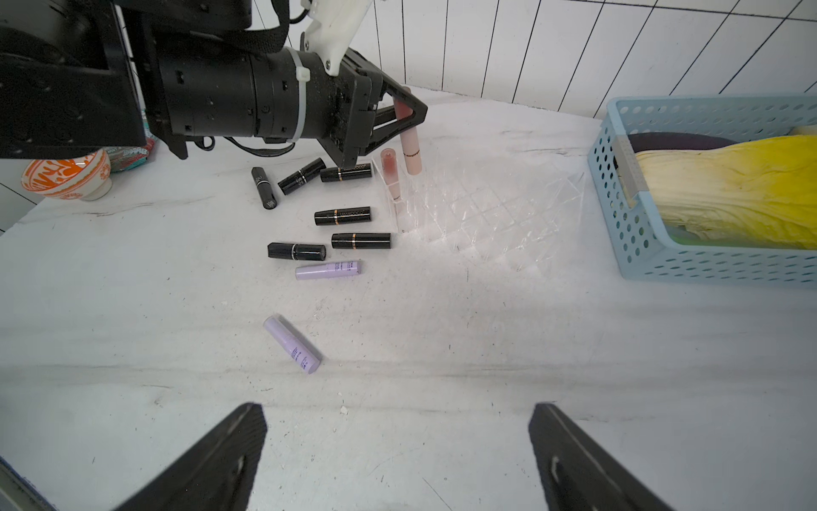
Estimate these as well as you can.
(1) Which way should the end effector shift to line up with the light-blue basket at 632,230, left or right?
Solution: right
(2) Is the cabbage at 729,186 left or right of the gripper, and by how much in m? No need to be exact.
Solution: right 0.35 meters
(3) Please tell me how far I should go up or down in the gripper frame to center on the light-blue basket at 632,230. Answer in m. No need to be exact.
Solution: down 0.03 meters
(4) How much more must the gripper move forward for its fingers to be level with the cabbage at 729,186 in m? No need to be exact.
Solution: about 0.24 meters
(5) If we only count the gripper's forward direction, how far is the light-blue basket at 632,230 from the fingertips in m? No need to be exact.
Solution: about 0.23 meters
